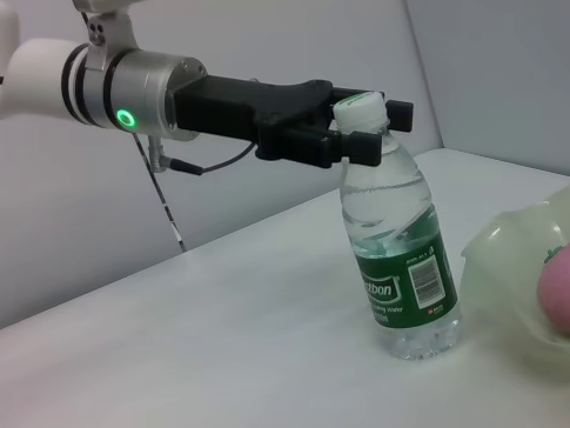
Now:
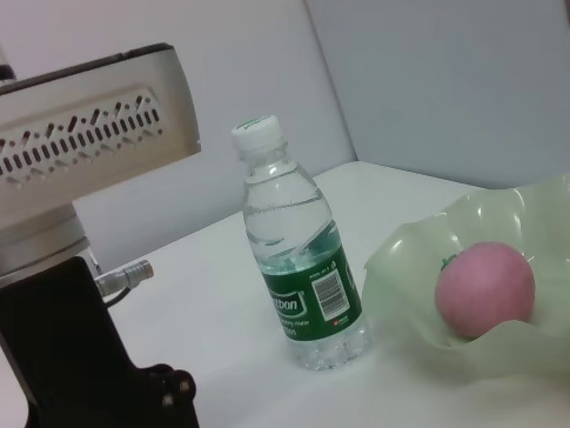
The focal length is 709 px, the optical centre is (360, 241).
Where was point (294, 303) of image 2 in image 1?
[388, 289]
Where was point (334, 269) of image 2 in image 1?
[431, 255]
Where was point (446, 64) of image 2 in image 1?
[550, 46]
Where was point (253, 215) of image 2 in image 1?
[351, 195]
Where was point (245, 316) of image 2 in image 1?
[330, 300]
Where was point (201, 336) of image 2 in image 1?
[286, 318]
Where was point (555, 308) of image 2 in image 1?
out of view
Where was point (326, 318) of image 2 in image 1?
[420, 305]
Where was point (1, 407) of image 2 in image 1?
[89, 377]
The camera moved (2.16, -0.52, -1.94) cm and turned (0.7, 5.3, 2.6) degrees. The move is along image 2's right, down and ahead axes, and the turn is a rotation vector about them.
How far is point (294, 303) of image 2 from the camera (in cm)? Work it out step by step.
Same point in image 1: (388, 289)
Lens distortion: small
Without the rotation = (388, 289) rotated by (-0.7, -5.3, -2.6) degrees = (325, 298)
Disparity in x = 325 - 294 = 31 px
Pixels from centre = 325 - 360 = -35 px
Depth = (focal length · move right - pixels from centre · move ahead) / disparity = (709 · 2.16 - (-35) · (-1.94)) / 31 = (1531.44 - 67.9) / 31 = 1463.54 / 31 = 47.2 cm
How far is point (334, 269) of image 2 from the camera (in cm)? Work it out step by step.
Same point in image 1: (431, 255)
Lens distortion: small
Without the rotation = (431, 255) rotated by (-0.7, -5.3, -2.6) degrees = (366, 262)
Disparity in x = 366 - 334 = 32 px
Pixels from centre = 366 - 360 = 6 px
Depth = (focal length · move right - pixels from centre · move ahead) / disparity = (709 · 2.16 - 6 · (-1.94)) / 32 = (1531.44 - (-11.64)) / 32 = 1543.08 / 32 = 48.2 cm
